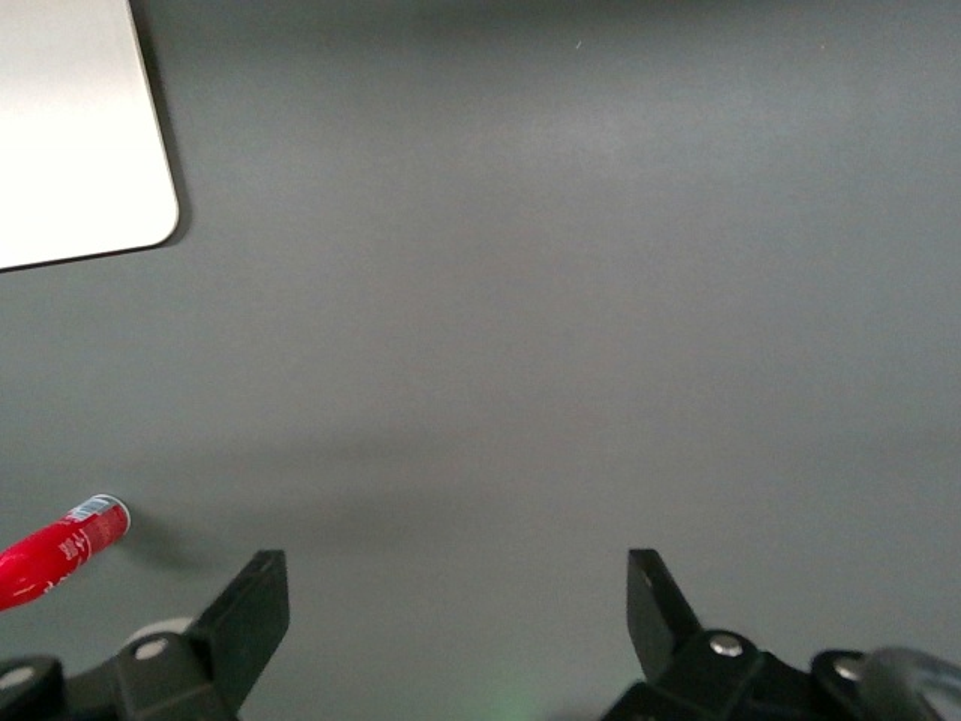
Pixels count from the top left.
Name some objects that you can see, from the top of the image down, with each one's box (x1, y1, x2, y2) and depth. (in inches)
- silver laptop: [0, 0, 179, 269], 21.4 in
- red marker: [0, 494, 131, 610], 19.6 in

